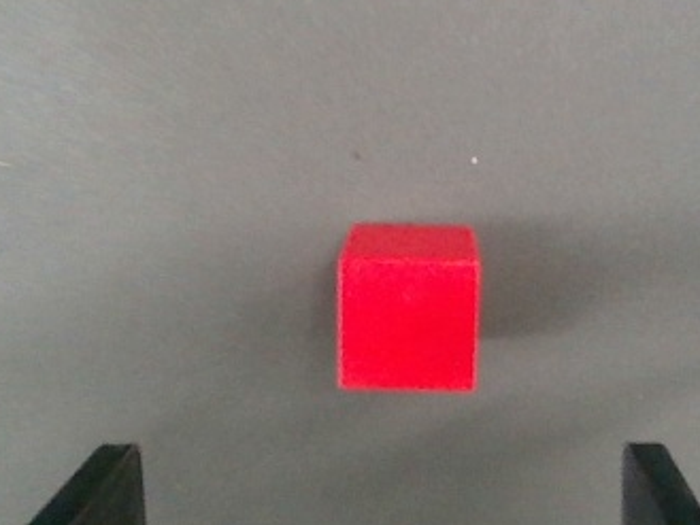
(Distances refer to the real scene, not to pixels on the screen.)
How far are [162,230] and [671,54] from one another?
0.500 ft

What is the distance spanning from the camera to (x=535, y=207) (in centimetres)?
23.1

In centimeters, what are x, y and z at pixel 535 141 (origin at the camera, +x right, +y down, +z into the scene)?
(5.2, -3.4, 22.6)

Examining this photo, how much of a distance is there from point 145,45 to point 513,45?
0.102 metres

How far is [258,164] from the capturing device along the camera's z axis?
0.236 metres

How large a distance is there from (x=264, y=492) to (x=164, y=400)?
42 mm

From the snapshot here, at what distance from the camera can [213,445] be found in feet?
0.851

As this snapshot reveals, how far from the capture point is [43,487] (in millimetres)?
268

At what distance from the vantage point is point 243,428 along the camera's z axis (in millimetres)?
257

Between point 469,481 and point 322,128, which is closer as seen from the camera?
point 322,128

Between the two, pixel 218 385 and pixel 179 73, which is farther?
pixel 218 385

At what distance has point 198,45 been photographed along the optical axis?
8.99 inches

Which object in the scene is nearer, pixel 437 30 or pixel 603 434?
pixel 437 30

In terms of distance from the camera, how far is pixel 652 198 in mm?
228

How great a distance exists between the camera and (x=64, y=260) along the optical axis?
0.814ft

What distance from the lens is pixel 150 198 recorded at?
0.241 metres

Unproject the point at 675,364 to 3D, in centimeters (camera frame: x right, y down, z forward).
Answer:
(9.6, 3.0, 24.0)

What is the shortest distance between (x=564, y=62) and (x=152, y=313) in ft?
0.458

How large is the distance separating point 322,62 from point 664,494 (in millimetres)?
146

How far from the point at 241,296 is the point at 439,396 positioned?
66 millimetres

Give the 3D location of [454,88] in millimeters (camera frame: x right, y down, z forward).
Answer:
(29, -49, 225)
